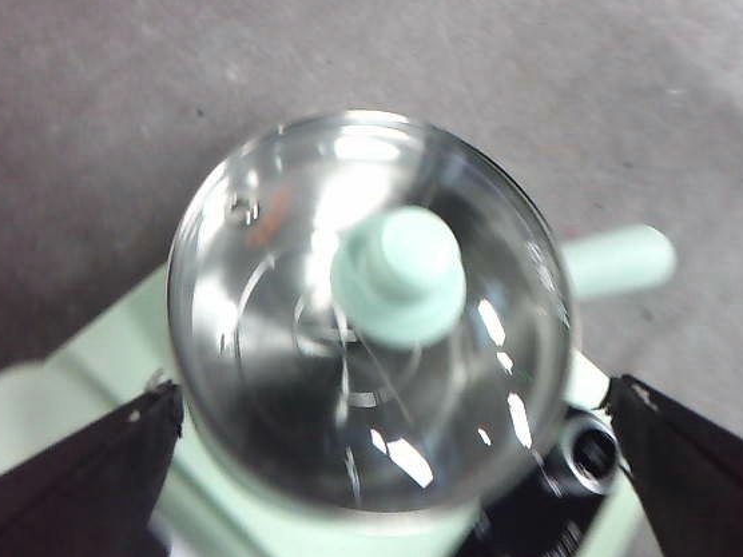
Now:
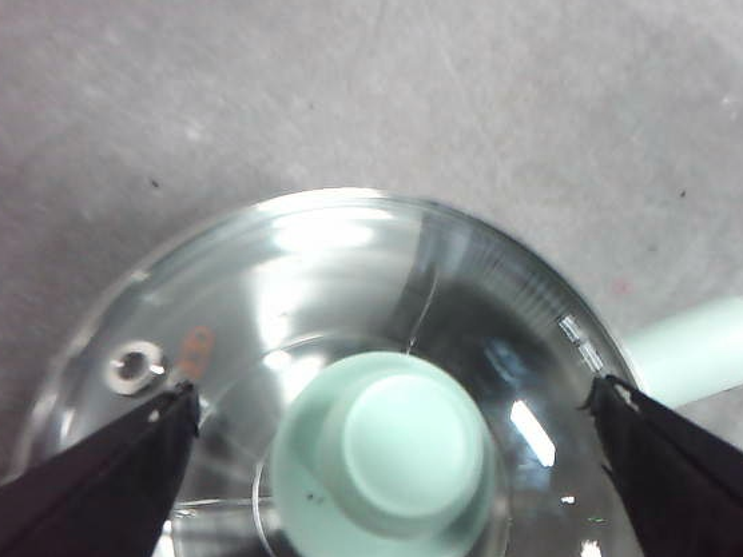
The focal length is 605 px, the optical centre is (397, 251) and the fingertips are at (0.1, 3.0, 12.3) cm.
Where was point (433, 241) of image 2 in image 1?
[433, 159]
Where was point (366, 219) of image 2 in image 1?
[390, 138]
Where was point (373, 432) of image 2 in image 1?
[399, 238]
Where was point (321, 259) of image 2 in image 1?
[355, 166]
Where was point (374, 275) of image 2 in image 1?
[389, 183]
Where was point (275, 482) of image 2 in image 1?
[331, 277]
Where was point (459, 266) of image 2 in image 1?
[451, 180]
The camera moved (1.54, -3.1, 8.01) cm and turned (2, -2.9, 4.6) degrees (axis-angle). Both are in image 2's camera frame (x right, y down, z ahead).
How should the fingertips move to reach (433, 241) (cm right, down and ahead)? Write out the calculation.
In image 1: (433, 159)
Lens distortion: small
With the camera's turn undone = (433, 159) rotated by (-2, 2.9, -4.6) degrees = (457, 176)
Disparity in y = 176 - 241 = -65 px
Pixels from centre = 176 - 251 = -75 px
Depth = (focal length * move down - pixels from centre * move ahead) / disparity = (605 * (-3.1) - (-75) * 8.01) / (-65) = (-1875.5 - (-600.75)) / (-65) = -1274.75 / (-65) = 19.6 cm
Right of the camera = (x - centre x) * depth / focal length = (433 - 397) * 19.6 / 605 = 1.2 cm
Down from the camera = (y - centre y) * depth / focal length = (241 - 251) * 19.6 / 605 = -0.3 cm
Offset = (right, down, depth) - fingertips = (1.2, -0.3, 19.6) - (0.1, 3.0, 12.3) = (1.1, -3.3, 7.3) cm
Between the fingers? no
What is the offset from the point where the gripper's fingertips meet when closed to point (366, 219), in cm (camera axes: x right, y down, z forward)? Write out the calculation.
In image 1: (390, 138)
Lens distortion: small
With the camera's turn undone = (390, 138) rotated by (-2, 2.9, -4.6) degrees = (412, 159)
Disparity in y = 159 - 219 = -60 px
Pixels from centre = 159 - 251 = -92 px
Depth = (focal length * move down - pixels from centre * move ahead) / disparity = (605 * (-3.1) - (-92) * 8.01) / (-60) = (-1875.5 - (-736.92)) / (-60) = -1138.58 / (-60) = 19.0 cm
Right of the camera = (x - centre x) * depth / focal length = (366 - 397) * 19.0 / 605 = -1.0 cm
Down from the camera = (y - centre y) * depth / focal length = (219 - 251) * 19.0 / 605 = -1.0 cm
Offset = (right, down, depth) - fingertips = (-1.0, -1.0, 19.0) - (0.1, 3.0, 12.3) = (-1.1, -4.0, 6.7) cm
Between the fingers? no
